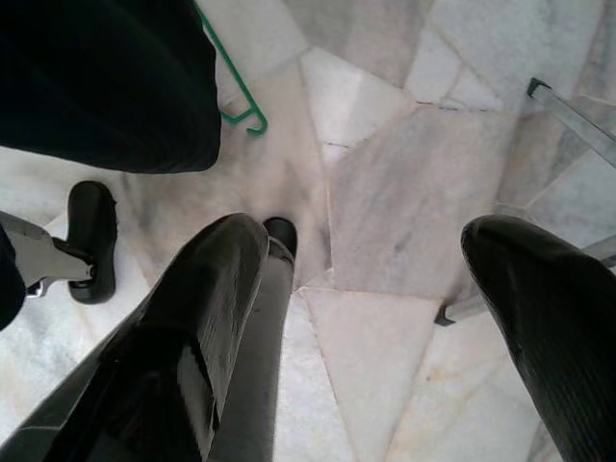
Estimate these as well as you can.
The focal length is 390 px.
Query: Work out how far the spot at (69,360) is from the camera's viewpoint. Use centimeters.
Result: The depth is 65.3 cm.
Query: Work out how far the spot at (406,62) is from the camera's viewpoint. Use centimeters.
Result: The depth is 62.4 cm.
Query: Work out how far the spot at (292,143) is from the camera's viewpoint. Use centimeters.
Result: The depth is 62.8 cm.
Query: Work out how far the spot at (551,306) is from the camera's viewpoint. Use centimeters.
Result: The depth is 6.8 cm.
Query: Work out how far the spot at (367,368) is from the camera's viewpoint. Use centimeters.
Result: The depth is 67.9 cm.
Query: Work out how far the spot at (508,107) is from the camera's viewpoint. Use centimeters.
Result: The depth is 64.1 cm.
